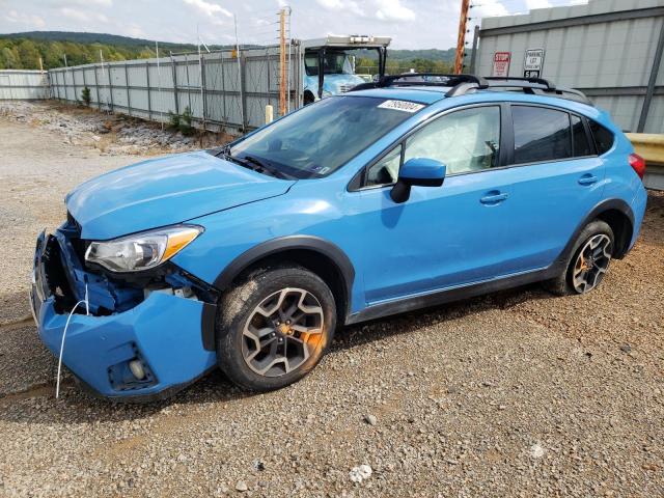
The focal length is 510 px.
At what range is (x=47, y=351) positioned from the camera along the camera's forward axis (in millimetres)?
3283

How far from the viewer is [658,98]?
23.4ft

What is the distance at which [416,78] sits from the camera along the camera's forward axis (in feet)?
14.3

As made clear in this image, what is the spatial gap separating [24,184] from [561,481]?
31.9 ft

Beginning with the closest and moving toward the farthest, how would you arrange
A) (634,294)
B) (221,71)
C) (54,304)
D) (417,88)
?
(54,304) < (417,88) < (634,294) < (221,71)

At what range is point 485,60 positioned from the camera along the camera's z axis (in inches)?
369

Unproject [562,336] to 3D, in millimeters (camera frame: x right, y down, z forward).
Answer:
(1677, 637, 3723)

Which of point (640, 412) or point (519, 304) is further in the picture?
point (519, 304)

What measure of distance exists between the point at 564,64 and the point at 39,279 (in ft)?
26.5

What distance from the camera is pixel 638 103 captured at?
24.2ft

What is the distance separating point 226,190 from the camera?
2803 mm

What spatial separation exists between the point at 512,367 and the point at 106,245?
252 centimetres

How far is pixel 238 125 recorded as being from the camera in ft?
54.9

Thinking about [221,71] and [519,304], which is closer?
[519,304]

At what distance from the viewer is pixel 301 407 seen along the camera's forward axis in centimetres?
283

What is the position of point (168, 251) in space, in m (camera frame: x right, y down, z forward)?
(-0.79, 0.01, 2.47)

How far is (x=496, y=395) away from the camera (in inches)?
118

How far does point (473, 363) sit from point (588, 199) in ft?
5.49

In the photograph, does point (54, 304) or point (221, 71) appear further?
point (221, 71)

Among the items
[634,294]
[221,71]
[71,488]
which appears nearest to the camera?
[71,488]

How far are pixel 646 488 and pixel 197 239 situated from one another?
2.39m

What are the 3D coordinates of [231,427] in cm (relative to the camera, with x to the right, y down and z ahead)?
(-52, 92, 264)

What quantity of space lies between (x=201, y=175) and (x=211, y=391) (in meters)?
1.27
